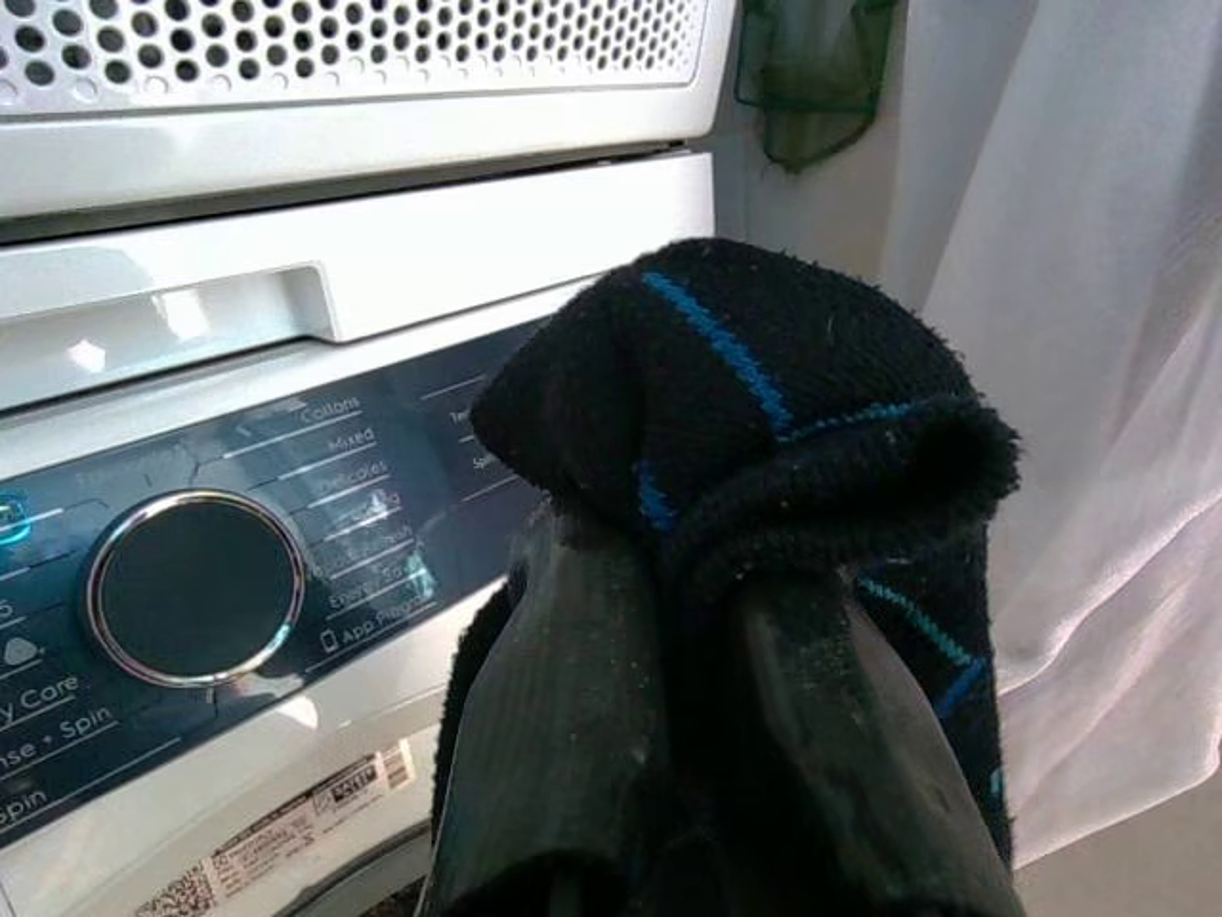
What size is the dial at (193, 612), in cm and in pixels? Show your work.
Actual size ≈ 5.5 cm
Opposite edges: (193, 490), (193, 686)
Size in the image = 686 - 490 = 196 px
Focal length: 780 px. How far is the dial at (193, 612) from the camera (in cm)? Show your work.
Depth = focal length * actual size / size in the image = 780 * 5.5 / 196 = 21.9 cm
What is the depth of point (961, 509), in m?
0.063
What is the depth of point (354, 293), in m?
0.250
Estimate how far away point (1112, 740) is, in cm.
31.6
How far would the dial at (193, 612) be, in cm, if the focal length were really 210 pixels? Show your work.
Depth = focal length * actual size / size in the image = 210 * 5.5 / 196 = 5.9 cm
